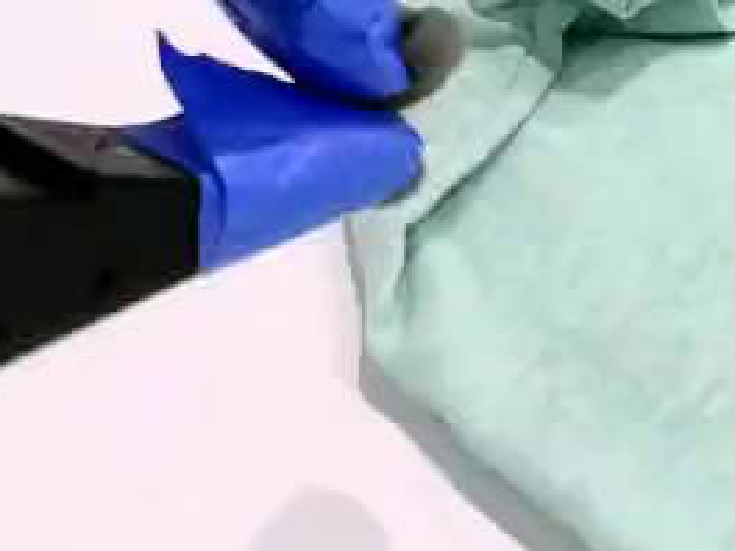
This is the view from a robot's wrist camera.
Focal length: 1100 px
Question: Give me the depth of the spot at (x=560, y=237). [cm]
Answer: It's roughly 14.0 cm from the lens.

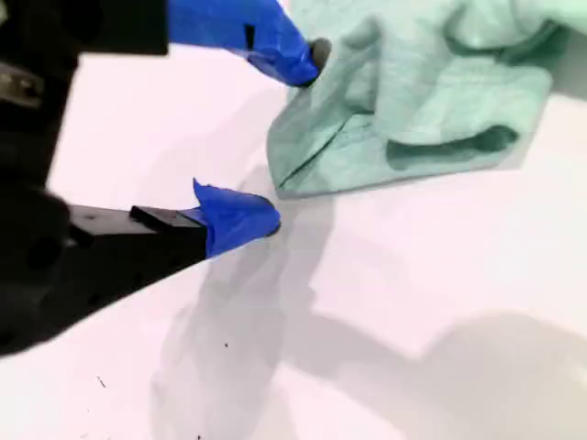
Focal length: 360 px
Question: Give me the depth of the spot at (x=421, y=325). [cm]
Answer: It's roughly 10.0 cm from the lens.

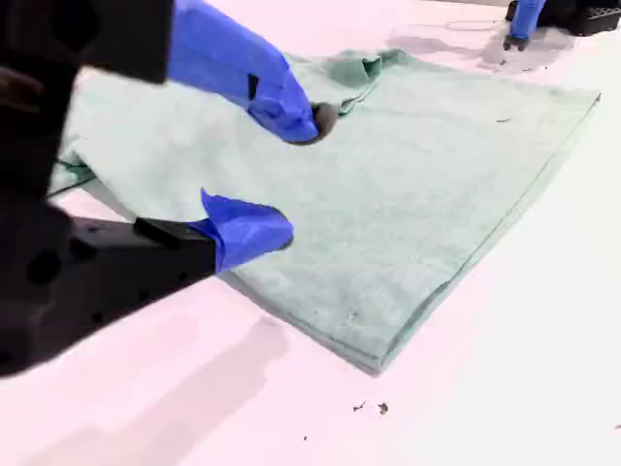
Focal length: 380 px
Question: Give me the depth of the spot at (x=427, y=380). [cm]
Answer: It's roughly 11.0 cm from the lens.

